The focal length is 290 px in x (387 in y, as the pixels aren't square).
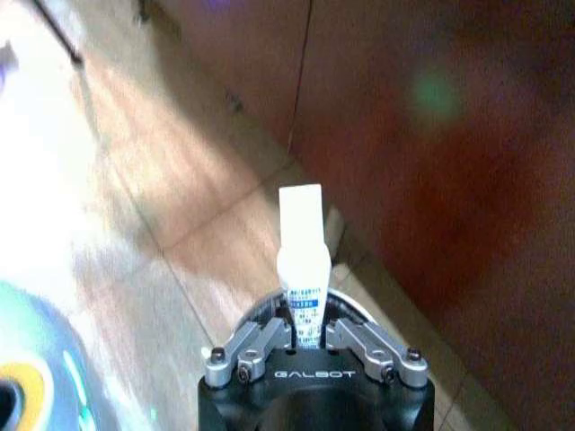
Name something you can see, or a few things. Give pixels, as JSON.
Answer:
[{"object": "white plastic tube", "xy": [300, 247]}]

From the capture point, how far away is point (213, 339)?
71.7cm
